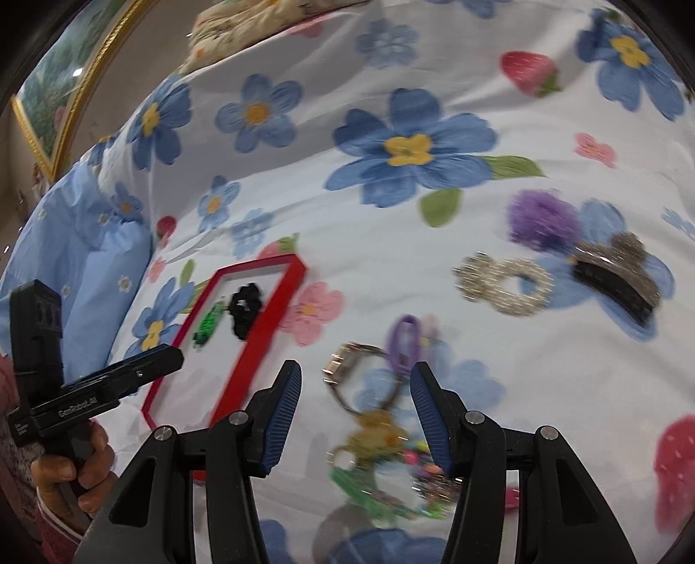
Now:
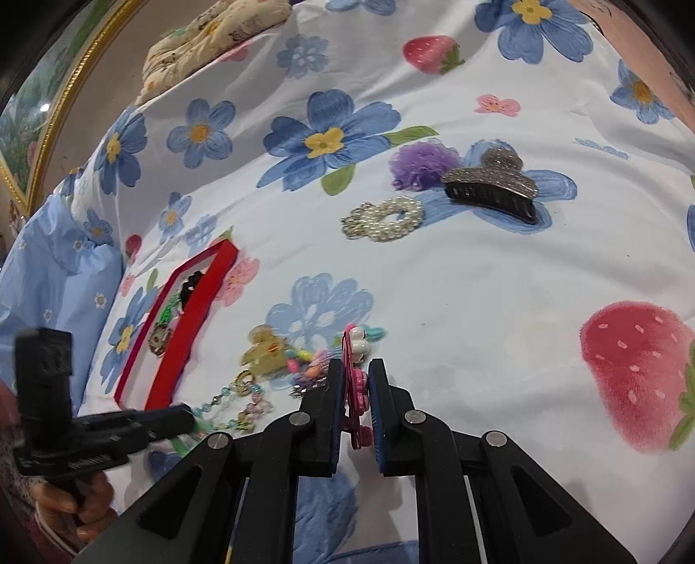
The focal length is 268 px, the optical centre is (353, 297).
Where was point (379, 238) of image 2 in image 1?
[506, 310]
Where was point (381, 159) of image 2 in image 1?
[491, 194]
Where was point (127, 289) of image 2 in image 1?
[156, 275]
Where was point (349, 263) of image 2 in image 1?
[472, 336]
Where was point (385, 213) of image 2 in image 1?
[506, 275]
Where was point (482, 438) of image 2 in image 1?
on the gripper
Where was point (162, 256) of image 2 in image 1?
[200, 247]
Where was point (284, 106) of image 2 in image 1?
[361, 98]
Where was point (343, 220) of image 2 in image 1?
[456, 271]
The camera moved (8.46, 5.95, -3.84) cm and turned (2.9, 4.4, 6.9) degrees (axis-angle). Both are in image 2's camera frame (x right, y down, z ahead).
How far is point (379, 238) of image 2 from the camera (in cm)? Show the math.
In image 1: (506, 310)
Lens distortion: too large to triangulate
Depth by eye: about 23.6 cm
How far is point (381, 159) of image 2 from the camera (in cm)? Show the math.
In image 1: (491, 194)
Lens distortion: too large to triangulate
Depth by eye: about 32.5 cm
